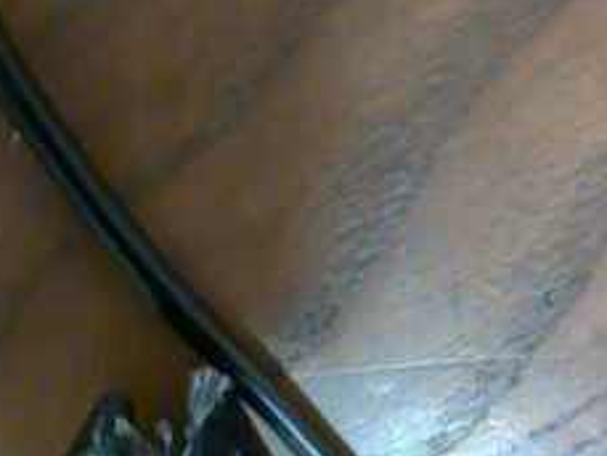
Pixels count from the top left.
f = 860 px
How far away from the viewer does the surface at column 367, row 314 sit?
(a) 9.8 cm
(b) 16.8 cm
a
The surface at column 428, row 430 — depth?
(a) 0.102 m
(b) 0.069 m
a
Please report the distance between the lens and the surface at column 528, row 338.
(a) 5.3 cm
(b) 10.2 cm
b
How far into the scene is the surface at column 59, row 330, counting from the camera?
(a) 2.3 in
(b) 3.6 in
b
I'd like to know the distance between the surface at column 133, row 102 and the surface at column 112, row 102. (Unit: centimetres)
0.2 cm.
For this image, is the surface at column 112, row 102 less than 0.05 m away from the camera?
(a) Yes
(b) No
b
